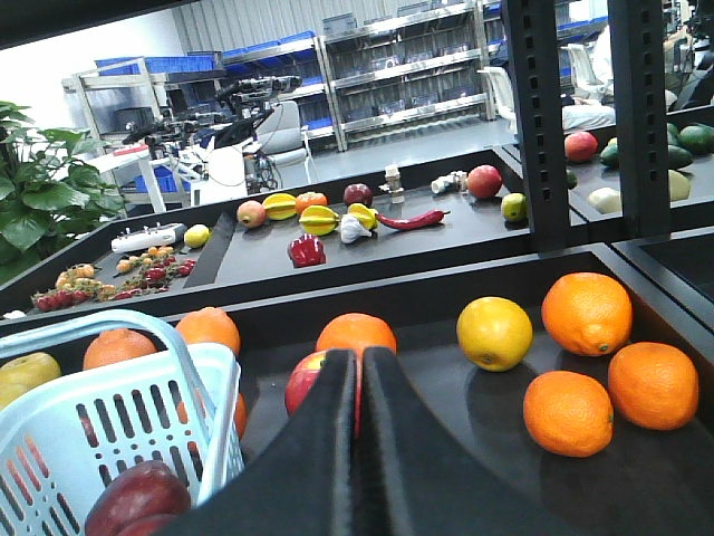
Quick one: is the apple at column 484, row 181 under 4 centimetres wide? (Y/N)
N
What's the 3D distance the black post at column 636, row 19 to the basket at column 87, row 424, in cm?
73.4 centimetres or so.
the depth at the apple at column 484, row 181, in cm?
It's about 127.1 centimetres away.
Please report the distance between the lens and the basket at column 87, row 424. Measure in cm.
Maybe 50.6 centimetres.
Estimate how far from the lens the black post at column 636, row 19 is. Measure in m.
Its depth is about 0.657 metres.
